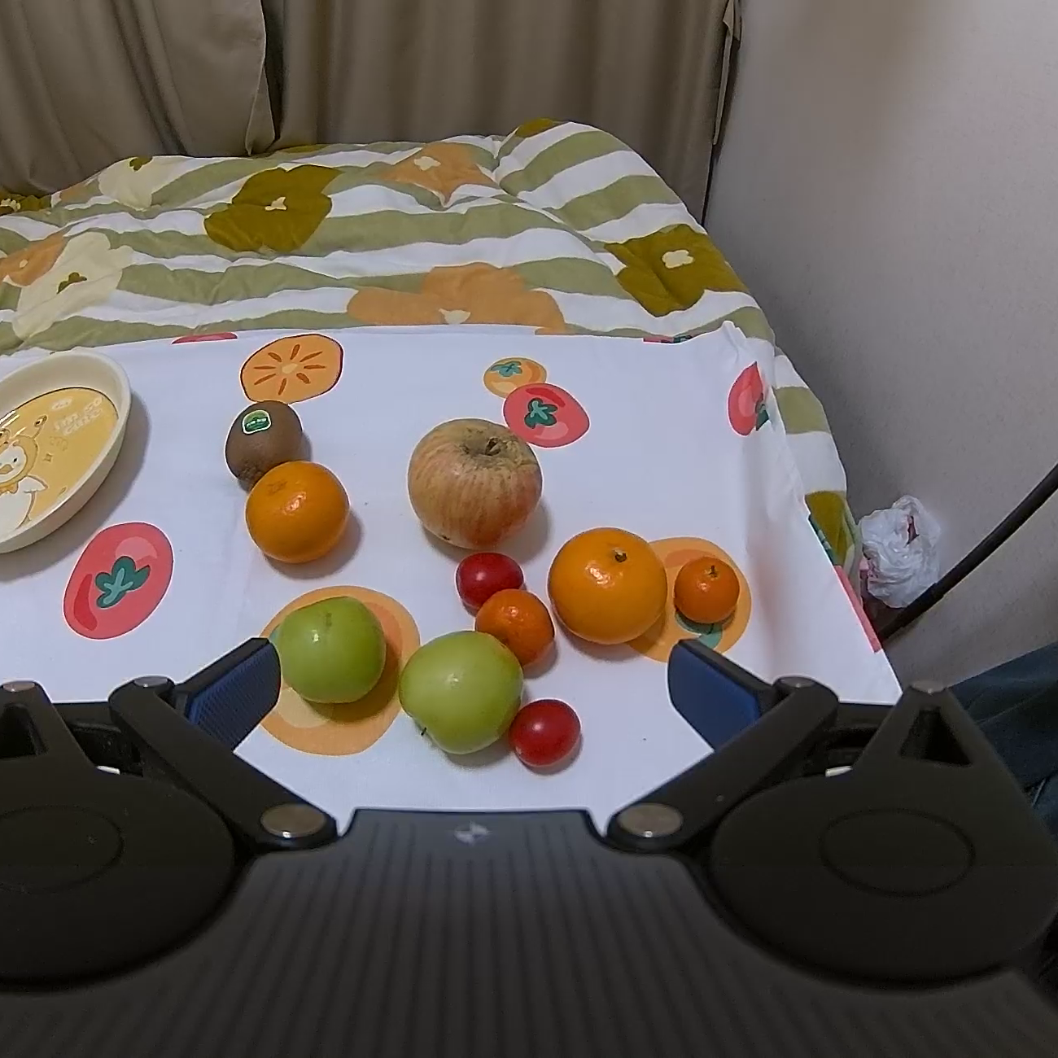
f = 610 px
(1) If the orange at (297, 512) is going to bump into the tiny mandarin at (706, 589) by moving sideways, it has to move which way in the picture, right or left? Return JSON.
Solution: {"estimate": "right"}
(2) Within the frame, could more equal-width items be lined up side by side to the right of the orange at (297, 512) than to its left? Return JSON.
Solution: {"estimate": "yes"}
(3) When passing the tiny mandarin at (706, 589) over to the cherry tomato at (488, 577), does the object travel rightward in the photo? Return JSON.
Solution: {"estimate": "no"}
